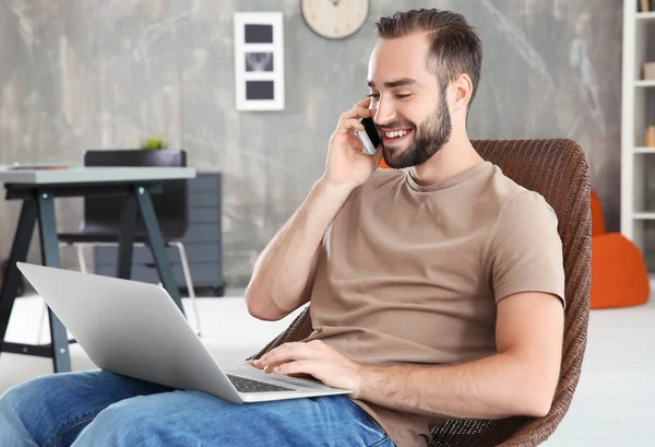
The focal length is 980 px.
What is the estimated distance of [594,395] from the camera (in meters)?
3.33

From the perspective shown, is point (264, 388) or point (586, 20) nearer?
point (264, 388)

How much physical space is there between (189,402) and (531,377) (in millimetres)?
476

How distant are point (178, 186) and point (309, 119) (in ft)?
5.19

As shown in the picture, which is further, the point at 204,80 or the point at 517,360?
the point at 204,80

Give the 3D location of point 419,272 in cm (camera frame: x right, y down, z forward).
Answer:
(15, 8, 158)

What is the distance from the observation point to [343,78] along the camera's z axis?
6367 millimetres

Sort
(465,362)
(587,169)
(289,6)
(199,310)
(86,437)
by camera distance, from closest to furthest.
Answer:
(86,437), (465,362), (587,169), (199,310), (289,6)

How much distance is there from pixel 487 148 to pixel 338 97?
4.49 meters

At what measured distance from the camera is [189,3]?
20.7 ft

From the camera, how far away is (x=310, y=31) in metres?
6.32

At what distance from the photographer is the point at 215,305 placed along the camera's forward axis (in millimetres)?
5543

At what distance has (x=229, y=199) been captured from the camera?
640 centimetres

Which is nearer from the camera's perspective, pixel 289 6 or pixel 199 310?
pixel 199 310

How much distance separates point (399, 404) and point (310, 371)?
137mm

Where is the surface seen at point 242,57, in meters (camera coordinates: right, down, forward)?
(-0.54, -1.06, 6.30)

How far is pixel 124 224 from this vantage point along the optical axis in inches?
164

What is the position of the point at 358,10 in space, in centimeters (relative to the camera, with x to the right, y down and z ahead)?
(20, -136, 629)

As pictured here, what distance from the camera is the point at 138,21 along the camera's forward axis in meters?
6.31

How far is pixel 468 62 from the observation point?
170 cm

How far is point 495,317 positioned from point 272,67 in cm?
491

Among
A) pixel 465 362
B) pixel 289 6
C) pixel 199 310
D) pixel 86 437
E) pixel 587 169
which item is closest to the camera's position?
pixel 86 437

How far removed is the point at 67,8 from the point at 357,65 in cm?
190
